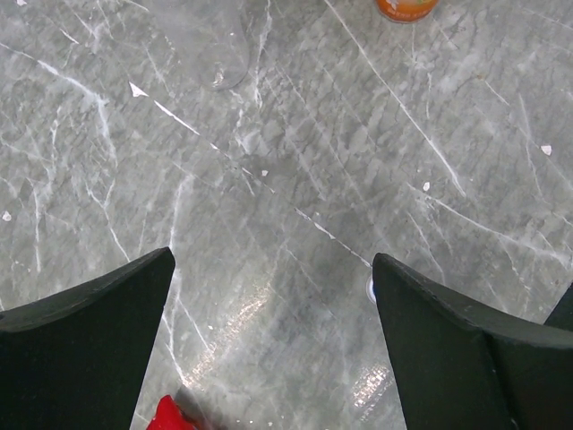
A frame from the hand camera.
I need the actual distance from point (404, 227) to point (252, 183), not the on-screen one.
Answer:
13.8cm.
How far into the scene is point (398, 123), counting from the camera?
Answer:
31.6cm.
Please report the distance between the lens and point (252, 183).
Answer:
32.0cm.
